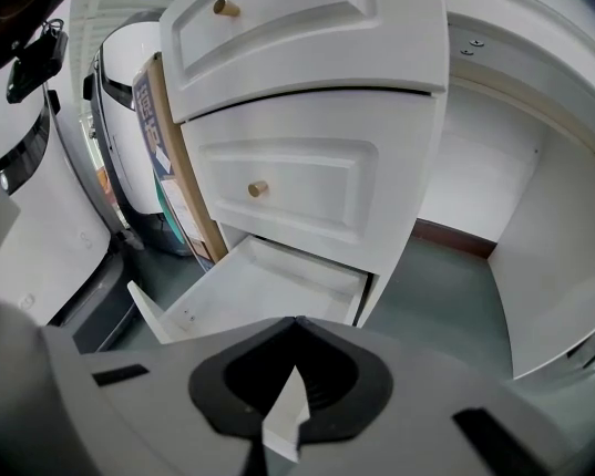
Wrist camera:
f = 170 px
Am I right that the spot at (411,119) is closer to the camera than the spot at (391,190), or not? Write 1 for yes and 0 for no.
1
depth of the spot at (322,229)
22.8 cm
So how far away from us is the spot at (439,237) in this picture?
66.5 cm
From where the camera stands, is the spot at (354,119) or the spot at (365,199) closer?
the spot at (354,119)
How far into the scene is the spot at (208,260), counting from the camera?
49.2 cm
Let me check the distance from the spot at (208,260) to the spot at (322,229).
42.0 cm
